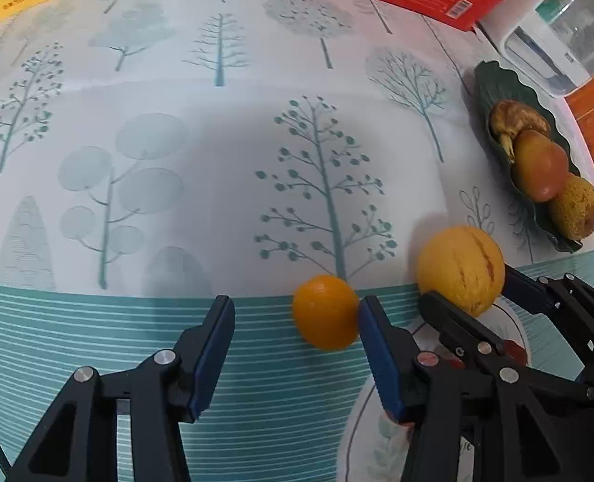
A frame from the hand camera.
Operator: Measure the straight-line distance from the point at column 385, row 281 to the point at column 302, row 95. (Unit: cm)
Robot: 13.0 centimeters
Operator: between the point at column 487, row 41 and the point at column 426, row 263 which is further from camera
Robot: the point at column 487, row 41
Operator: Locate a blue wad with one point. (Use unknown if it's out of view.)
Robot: unknown
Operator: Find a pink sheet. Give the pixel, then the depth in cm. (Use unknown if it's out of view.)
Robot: unknown
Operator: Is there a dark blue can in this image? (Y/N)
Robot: N
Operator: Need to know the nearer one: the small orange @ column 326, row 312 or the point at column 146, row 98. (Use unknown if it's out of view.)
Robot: the small orange @ column 326, row 312
